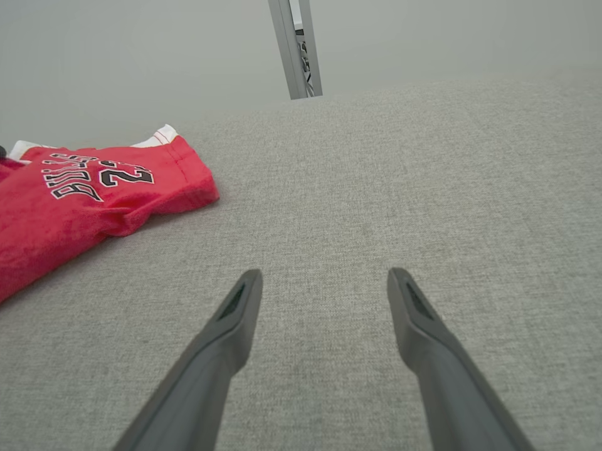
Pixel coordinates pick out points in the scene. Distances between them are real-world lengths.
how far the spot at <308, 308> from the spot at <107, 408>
9.0 cm
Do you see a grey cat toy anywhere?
no
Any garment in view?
yes
